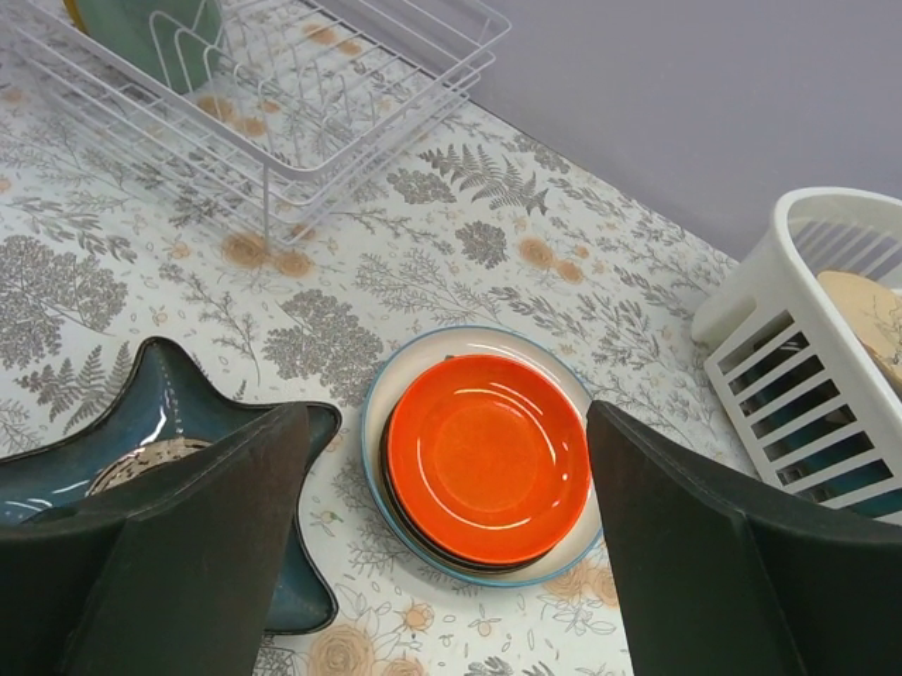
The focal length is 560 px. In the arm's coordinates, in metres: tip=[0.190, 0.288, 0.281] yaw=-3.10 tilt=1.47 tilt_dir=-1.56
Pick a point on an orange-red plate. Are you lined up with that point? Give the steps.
Orange-red plate: at (486, 457)
Spot straight below the gripper: (338, 590)
Gap right in the picture ≈ 0.093 m
Gap up in the picture ≈ 0.090 m
Picture right, in the arm's axes = (cos(yaw), sin(yaw)) = (cos(-3.10), sin(-3.10)) = (-0.999, -0.042)
Picture up, in the arm's axes = (-sin(yaw), cos(yaw)) = (0.042, -0.999)
Move = gap right × picture right + gap up × picture up = 0.093 × (-0.999, -0.042) + 0.090 × (0.042, -0.999) = (-0.089, -0.094) m
Target = tip + move = (0.190, 0.288) + (-0.089, -0.094) = (0.101, 0.194) m
Distance to move = √((-0.089)² + (-0.094)²) = 0.129 m
Lined up (within 0.02 m)? 0.129 ≥ 0.02, so no
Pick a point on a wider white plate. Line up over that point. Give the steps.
Wider white plate: at (424, 361)
Spot straight below the gripper: (338, 590)
Gap right in the picture ≈ 0.046 m
Gap up in the picture ≈ 0.170 m
Picture right, in the arm's axes = (cos(yaw), sin(yaw)) = (cos(-3.10), sin(-3.10)) = (-0.999, -0.042)
Picture up, in the arm's axes = (-sin(yaw), cos(yaw)) = (0.042, -0.999)
Move = gap right × picture right + gap up × picture up = 0.046 × (-0.999, -0.042) + 0.170 × (0.042, -0.999) = (-0.039, -0.172) m
Target = tip + move = (0.190, 0.288) + (-0.039, -0.172) = (0.151, 0.116) m
Distance to move = √((-0.039)² + (-0.172)²) = 0.176 m
Lined up to begin with (within 0.02 m)? 0.176 ≥ 0.02, so no
